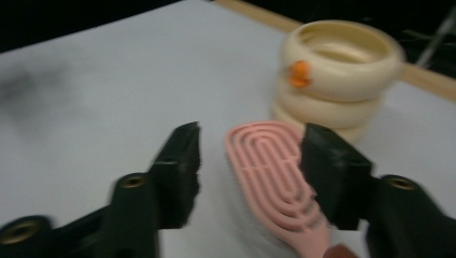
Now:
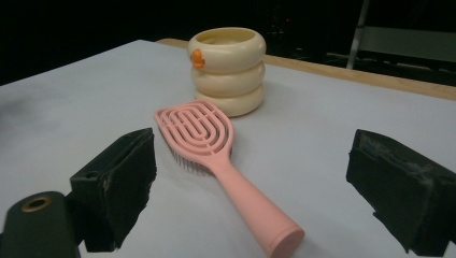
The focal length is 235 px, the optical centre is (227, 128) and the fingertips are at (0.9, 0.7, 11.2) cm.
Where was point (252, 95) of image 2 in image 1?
[354, 130]
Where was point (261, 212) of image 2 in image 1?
out of view
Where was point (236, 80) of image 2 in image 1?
[340, 110]
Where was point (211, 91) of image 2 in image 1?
[300, 116]
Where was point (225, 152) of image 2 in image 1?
[324, 231]
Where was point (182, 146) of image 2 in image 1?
[262, 208]
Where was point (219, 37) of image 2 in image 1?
[324, 31]
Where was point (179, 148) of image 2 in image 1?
[258, 210]
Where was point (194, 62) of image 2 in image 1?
[291, 77]
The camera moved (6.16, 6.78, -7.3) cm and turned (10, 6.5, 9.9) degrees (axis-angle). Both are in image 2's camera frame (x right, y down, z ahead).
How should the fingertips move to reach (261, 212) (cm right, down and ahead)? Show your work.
Same point in image 1: out of view, so can't triangulate
Estimated depth ≈ 17.0 cm
Right of the camera = (x − centre x) × depth ÷ focal length = (261 − 227) × 17.0 ÷ 235 = 2.5 cm
Down from the camera = (y − centre y) × depth ÷ focal length = (212 − 128) × 17.0 ÷ 235 = 6.1 cm
Offset = (right, down, depth) − fingertips = (2.5, 6.1, 17.0) − (0.9, 0.7, 11.2) = (1.6, 5.4, 5.8) cm
Between the fingers? no
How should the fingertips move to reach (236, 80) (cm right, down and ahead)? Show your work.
Same point in image 1: (340, 110)
Lens distortion: small
Without the rotation = (340, 110) rotated by (-10, -6.5, -9.9) degrees = (307, 135)
Parallax in x = 307 − 236 = 71 px
Pixels from centre = 307 − 227 = 80 px
Depth = (focal length × move right − pixels from centre × move ahead) ÷ parallax = (235 × 6.16 − 80 × (-7.3)) ÷ 71 = (1447.6 − (-584)) ÷ 71 = 2031.6 ÷ 71 = 28.6 cm
Right of the camera = (x − centre x) × depth ÷ focal length = (236 − 227) × 28.6 ÷ 235 = 1.1 cm
Down from the camera = (y − centre y) × depth ÷ focal length = (80 − 128) × 28.6 ÷ 235 = -5.8 cm
Offset = (right, down, depth) − fingertips = (1.1, -5.8, 28.6) − (0.9, 0.7, 11.2) = (0.2, -6.5, 17.4) cm
Between the fingers? no
